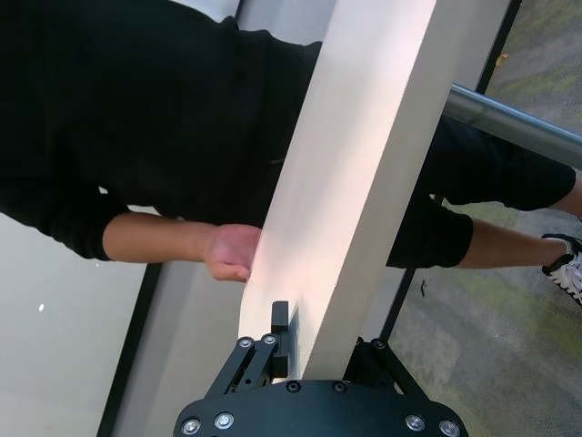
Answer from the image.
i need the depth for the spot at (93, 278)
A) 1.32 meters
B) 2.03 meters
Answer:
A) 1.32 meters
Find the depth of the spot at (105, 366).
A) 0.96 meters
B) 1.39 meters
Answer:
B) 1.39 meters
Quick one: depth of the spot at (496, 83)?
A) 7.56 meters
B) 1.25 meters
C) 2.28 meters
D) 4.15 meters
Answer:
B) 1.25 meters
